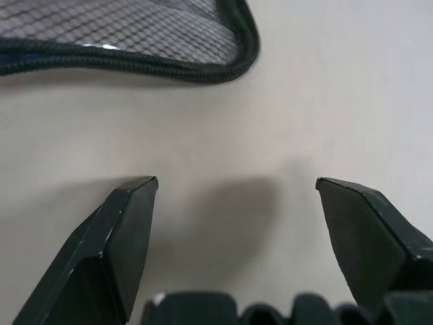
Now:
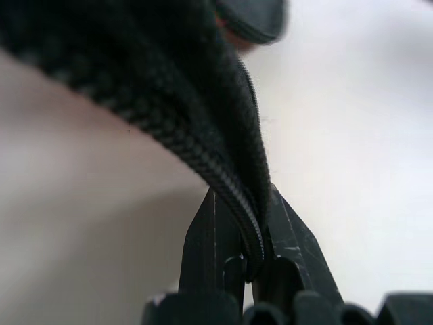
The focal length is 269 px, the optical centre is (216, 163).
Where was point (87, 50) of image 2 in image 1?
out of view
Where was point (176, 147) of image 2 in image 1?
on the gripper
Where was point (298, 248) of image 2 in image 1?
on the gripper
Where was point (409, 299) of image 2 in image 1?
on the gripper
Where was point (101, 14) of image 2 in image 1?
out of view
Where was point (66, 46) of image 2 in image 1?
on the gripper
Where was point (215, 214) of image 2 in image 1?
on the gripper
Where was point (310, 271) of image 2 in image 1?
on the gripper
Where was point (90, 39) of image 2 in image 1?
out of view
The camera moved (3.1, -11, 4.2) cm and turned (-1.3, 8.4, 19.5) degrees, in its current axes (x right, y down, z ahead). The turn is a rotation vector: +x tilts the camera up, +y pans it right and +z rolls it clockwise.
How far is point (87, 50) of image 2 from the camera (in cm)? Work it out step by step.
Same point in image 1: out of view, so can't triangulate
Estimated depth ≈ 3.3 cm
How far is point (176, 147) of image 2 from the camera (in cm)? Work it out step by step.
Same point in image 1: it moves with the camera, so can't triangulate
Estimated depth ≈ 4.9 cm
